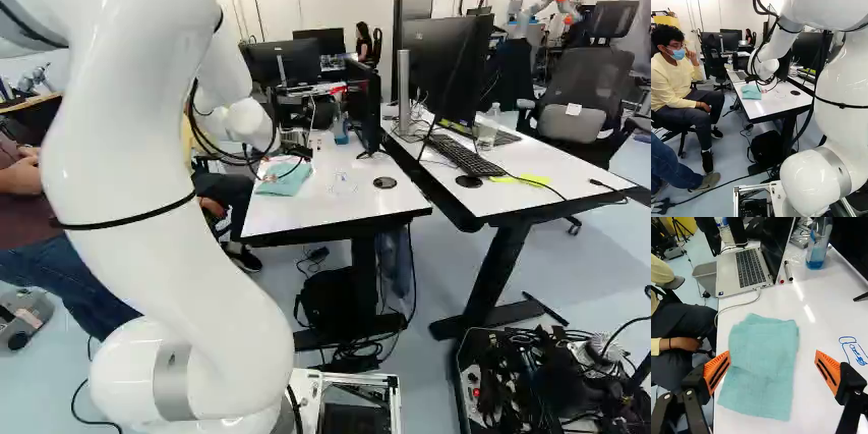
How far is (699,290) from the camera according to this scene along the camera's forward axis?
1828mm

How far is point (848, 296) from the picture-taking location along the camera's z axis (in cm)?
32.7

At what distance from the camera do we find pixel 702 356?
1187 mm

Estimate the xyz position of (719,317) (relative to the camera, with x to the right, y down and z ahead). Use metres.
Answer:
(-0.135, -0.026, 0.385)

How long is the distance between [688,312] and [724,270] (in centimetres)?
31.6

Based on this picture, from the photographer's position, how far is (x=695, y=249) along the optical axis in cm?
272.4

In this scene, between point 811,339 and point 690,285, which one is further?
point 690,285

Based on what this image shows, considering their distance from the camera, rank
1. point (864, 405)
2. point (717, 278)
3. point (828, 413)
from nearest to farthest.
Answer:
point (864, 405) < point (828, 413) < point (717, 278)

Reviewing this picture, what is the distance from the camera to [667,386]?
521mm

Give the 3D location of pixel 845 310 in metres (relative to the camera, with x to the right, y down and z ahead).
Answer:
(0.260, -0.046, 0.303)

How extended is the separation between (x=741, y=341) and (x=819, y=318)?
0.24 metres

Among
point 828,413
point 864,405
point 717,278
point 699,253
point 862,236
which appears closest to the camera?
point 864,405

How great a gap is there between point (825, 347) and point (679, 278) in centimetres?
84.5

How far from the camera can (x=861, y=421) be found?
170mm

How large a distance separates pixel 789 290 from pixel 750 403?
1.175 ft

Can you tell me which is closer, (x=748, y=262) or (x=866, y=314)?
(x=866, y=314)

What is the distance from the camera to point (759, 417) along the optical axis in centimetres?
21.2

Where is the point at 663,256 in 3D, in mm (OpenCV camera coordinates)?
(-2167, -1568, 2701)

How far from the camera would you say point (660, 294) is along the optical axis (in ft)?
2.65

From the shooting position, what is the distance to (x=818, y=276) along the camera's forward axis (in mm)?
401

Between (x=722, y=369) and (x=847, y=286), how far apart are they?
1.484ft

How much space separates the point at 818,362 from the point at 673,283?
0.83 meters

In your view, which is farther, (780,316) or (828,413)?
(780,316)
